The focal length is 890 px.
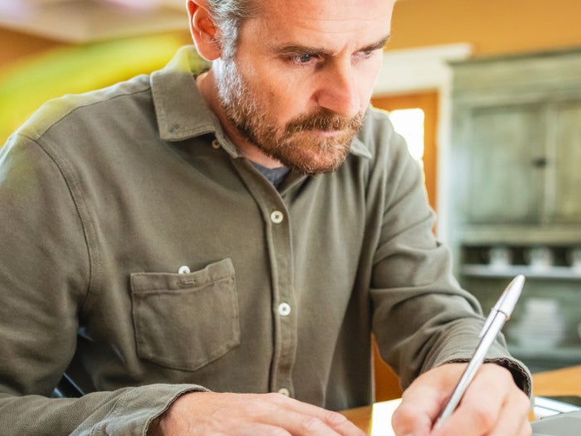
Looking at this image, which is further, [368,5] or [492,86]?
[492,86]

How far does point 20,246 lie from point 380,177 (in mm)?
629

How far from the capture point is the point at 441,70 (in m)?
5.30

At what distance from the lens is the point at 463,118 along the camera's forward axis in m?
4.75

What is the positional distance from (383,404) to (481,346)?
1.51 feet

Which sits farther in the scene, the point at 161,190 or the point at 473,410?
the point at 161,190

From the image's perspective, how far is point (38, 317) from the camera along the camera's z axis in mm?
1128

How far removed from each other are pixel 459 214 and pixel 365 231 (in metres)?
3.38

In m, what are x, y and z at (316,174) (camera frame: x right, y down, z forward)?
(0.04, -0.06, 1.30)

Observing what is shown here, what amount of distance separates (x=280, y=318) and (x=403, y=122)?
4287 mm

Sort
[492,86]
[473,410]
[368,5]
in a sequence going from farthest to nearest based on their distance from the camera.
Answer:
[492,86]
[368,5]
[473,410]

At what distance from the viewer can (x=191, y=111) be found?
1338mm

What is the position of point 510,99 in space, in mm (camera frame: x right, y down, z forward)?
(1142, -619, 4575)

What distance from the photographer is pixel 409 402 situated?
32.9 inches

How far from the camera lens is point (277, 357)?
1345 mm

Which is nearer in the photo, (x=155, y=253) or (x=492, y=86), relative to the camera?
(x=155, y=253)

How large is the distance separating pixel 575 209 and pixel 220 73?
344 cm

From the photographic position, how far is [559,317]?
4547 millimetres

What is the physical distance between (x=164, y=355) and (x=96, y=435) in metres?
0.38

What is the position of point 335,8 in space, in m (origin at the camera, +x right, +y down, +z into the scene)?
(0.06, -0.27, 1.13)

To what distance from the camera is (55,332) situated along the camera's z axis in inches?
45.3

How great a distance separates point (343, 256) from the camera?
146 centimetres

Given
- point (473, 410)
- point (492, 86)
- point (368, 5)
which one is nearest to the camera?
point (473, 410)
